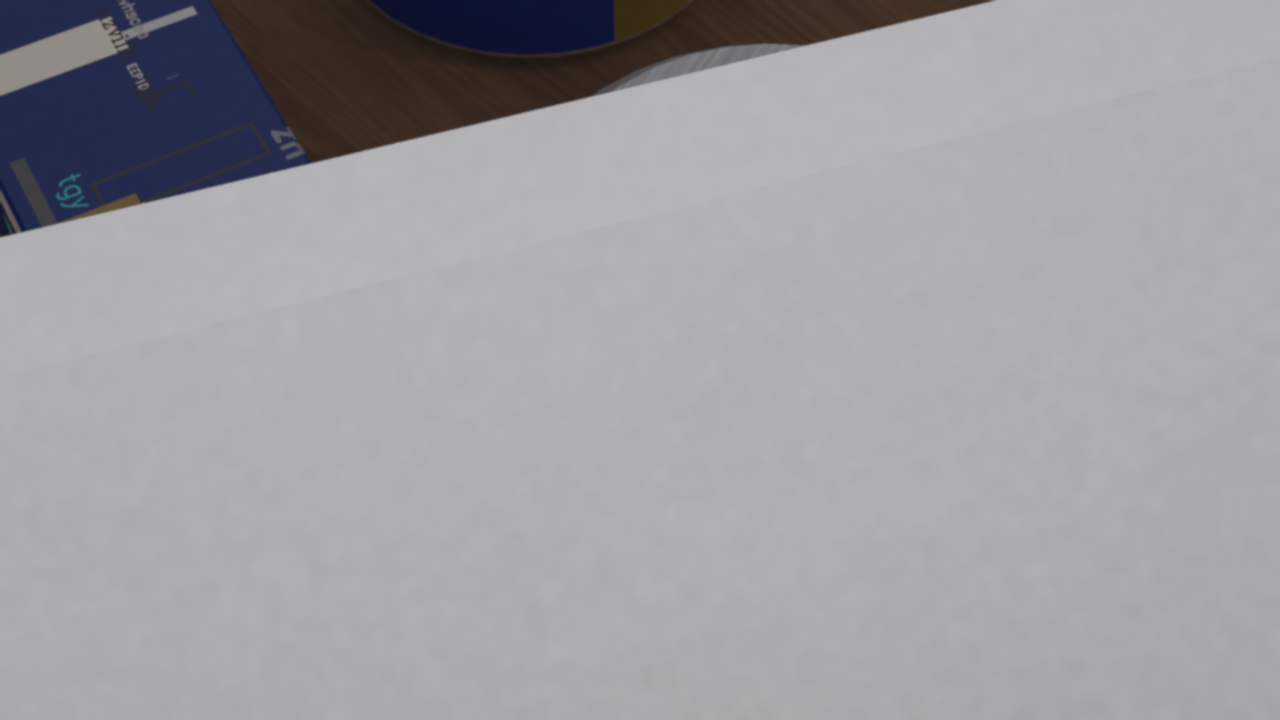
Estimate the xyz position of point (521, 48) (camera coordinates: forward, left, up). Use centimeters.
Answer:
(44.1, 2.4, 6.2)

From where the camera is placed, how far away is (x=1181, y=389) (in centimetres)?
17.3

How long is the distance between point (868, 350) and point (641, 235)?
0.025 metres

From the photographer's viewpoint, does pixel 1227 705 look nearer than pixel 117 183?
Yes

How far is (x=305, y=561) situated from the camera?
153mm

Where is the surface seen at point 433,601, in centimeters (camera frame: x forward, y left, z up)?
(16.2, 1.5, -1.8)

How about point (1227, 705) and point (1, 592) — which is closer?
point (1, 592)

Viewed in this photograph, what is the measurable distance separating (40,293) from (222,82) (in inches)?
10.38

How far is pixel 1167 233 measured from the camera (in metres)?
0.155

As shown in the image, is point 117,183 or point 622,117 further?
point 117,183

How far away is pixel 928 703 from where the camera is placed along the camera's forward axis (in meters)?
0.203

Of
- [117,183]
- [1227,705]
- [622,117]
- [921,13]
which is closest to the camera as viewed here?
[622,117]

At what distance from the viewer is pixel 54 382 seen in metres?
0.130

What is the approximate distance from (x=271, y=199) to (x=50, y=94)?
26.6 cm

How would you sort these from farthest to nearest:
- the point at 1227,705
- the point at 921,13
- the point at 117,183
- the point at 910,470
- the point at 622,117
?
the point at 921,13
the point at 117,183
the point at 1227,705
the point at 910,470
the point at 622,117

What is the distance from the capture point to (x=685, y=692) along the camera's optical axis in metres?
0.186

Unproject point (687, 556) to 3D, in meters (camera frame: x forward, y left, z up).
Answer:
(0.169, -0.004, -0.015)

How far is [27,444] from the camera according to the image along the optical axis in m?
0.133

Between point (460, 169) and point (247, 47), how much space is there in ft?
1.067

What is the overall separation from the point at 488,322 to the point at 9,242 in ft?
0.096

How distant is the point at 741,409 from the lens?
155mm

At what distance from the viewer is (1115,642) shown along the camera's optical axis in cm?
20.6
